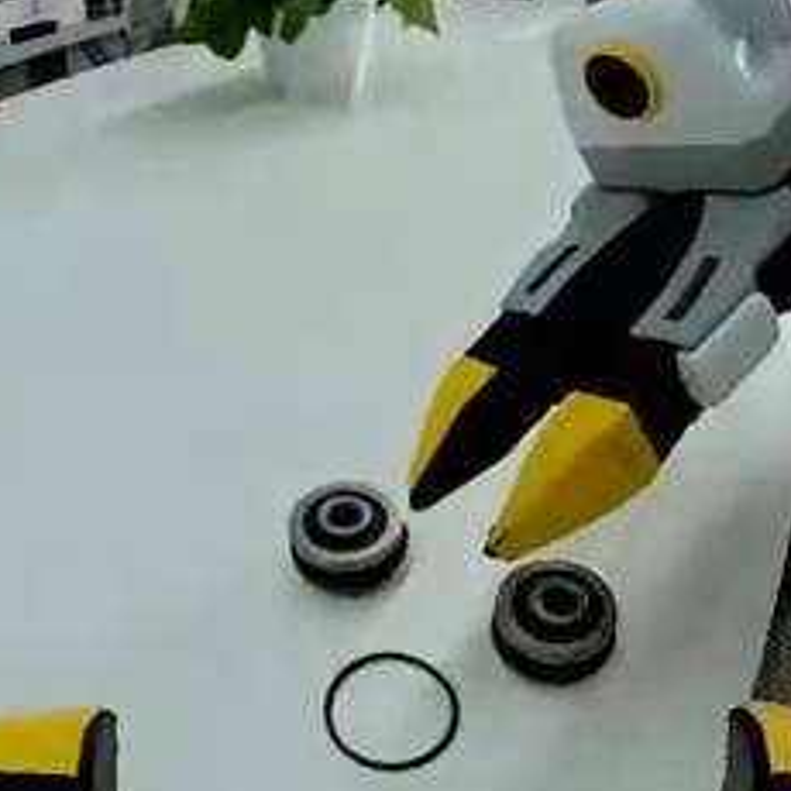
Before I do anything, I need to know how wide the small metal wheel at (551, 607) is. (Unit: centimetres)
4.2 cm
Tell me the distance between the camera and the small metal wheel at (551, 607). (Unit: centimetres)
23.6 cm
